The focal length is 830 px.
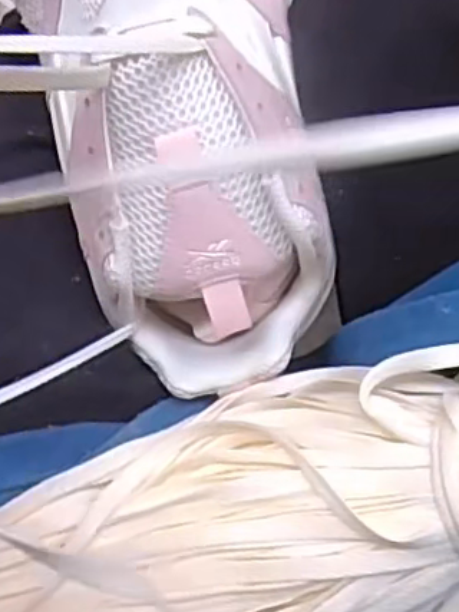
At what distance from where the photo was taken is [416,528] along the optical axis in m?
0.28

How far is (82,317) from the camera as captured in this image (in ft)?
1.17

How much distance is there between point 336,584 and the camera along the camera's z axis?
0.974 feet

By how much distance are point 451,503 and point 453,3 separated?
188 mm

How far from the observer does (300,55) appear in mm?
352

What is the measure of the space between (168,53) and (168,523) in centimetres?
17.8

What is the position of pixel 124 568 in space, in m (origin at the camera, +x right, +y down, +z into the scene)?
(-0.041, 0.103, 0.321)

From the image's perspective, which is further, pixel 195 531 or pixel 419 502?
pixel 195 531

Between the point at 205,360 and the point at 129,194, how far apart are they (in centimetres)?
9.5

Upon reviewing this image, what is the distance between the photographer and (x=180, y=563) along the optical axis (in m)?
0.32

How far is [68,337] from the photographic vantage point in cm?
35.1

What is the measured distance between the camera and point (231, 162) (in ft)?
1.04

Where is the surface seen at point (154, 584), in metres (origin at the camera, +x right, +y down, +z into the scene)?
(-0.029, 0.108, 0.318)

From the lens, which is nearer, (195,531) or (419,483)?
(419,483)

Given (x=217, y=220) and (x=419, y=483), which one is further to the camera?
(x=217, y=220)

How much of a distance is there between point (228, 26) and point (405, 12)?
0.220 ft

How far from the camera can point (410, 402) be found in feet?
1.02

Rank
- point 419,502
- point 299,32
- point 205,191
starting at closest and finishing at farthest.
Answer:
point 419,502, point 205,191, point 299,32

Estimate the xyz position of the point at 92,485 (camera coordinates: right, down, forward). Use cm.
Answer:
(-5.5, 7.2, 32.9)

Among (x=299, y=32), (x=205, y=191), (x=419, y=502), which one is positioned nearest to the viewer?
(x=419, y=502)

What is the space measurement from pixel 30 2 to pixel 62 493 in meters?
0.20

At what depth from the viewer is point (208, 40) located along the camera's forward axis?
0.31 meters

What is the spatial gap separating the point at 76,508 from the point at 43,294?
0.09 metres
